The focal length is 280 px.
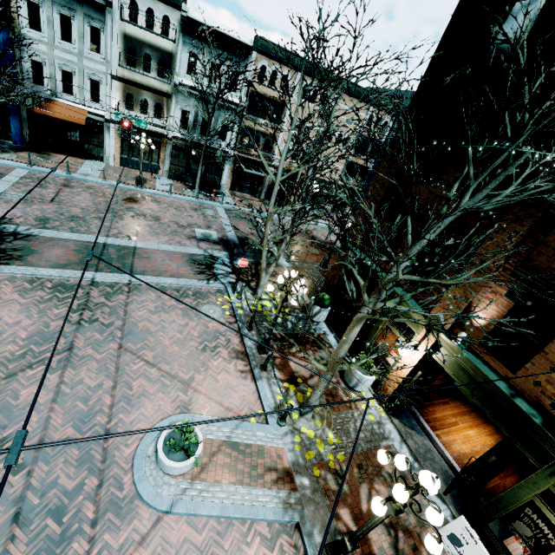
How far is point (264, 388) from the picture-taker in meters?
9.21

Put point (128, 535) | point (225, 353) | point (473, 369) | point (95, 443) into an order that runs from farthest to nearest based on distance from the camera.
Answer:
point (225, 353), point (473, 369), point (95, 443), point (128, 535)

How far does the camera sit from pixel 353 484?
7574 millimetres

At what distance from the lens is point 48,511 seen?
5438 millimetres

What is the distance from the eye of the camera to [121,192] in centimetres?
1892

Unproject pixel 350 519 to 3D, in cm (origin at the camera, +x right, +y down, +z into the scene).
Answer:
(181, 599, 686)

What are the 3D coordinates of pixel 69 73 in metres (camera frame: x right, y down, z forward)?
(-14.17, -13.94, 18.94)

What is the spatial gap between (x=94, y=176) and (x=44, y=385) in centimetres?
1704

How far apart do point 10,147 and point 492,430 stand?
104 feet

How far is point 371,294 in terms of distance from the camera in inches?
259

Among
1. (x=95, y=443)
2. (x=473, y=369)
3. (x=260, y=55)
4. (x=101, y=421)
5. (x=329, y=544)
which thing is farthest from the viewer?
(x=260, y=55)

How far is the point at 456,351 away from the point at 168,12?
26.0 meters

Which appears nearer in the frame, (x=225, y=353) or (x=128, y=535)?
(x=128, y=535)

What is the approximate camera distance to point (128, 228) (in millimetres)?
15312

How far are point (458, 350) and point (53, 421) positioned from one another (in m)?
10.6

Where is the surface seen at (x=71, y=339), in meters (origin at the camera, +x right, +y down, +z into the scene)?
(-6.42, 1.93, 8.65)

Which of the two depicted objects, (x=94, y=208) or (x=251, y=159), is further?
(x=251, y=159)

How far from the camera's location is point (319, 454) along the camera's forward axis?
7938mm

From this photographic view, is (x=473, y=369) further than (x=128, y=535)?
Yes

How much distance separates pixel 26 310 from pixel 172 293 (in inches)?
184

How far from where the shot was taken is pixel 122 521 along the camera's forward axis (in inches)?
222

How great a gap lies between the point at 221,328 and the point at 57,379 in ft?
17.2

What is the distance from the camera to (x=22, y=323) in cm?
859
